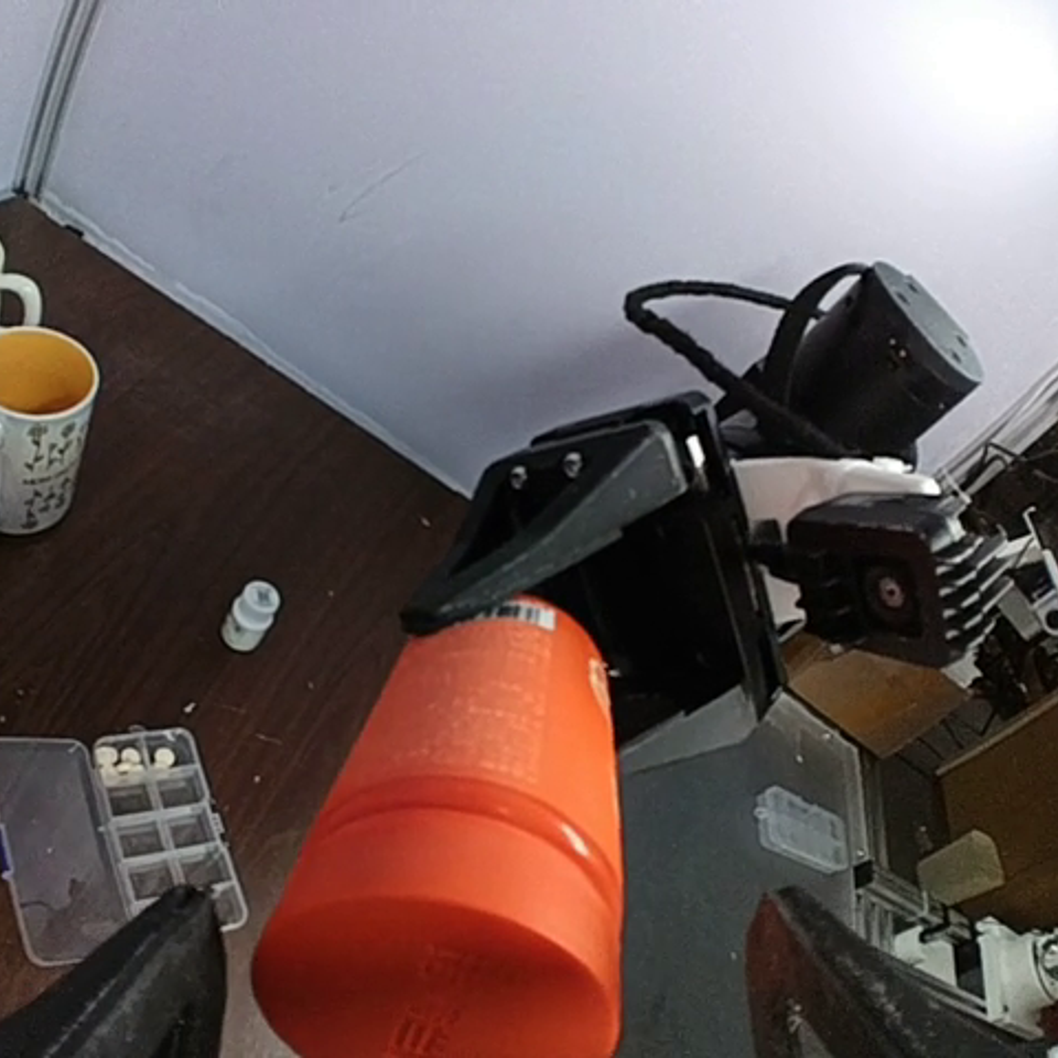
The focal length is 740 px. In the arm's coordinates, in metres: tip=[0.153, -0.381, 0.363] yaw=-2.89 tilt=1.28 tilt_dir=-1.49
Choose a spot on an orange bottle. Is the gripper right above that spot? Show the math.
Orange bottle: at (444, 924)
Spot straight below the gripper: (489, 935)
Error right in the image ~ -0.012 m
Error up in the image ~ -0.003 m
Image right, in the arm's axes = (cos(yaw), sin(yaw)) = (cos(-2.89), sin(-2.89)) = (-0.969, -0.249)
Image up, in the arm's axes = (-sin(yaw), cos(yaw)) = (0.249, -0.969)
Move = error right * image right + error up * image up = -0.012 * (-0.969, -0.249) + (-0.003) * (0.249, -0.969) = (0.011, 0.006) m
Goal = tip + move = (0.153, -0.381) + (0.011, 0.006) = (0.164, -0.375) m
Length of the move = sqrt(0.011**2 + 0.006**2) = 0.013 m
Lined up (within 0.02 m)? 0.013 < 0.02, so yes
